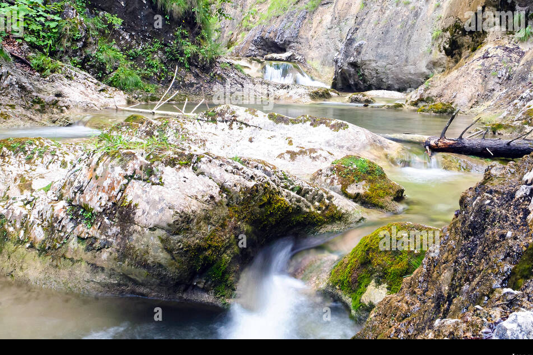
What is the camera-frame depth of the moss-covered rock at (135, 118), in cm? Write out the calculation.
Opposite edges: (126, 117), (147, 120)
Actual size across the view ≈ 37.2 cm
Size in pixels = √((147 - 126)² + (120 - 117)²) = 21 px
Focal length ≈ 390 px
Depth = focal length × actual size / size in pixels = 390 × 37.2 / 21 = 690.9 cm
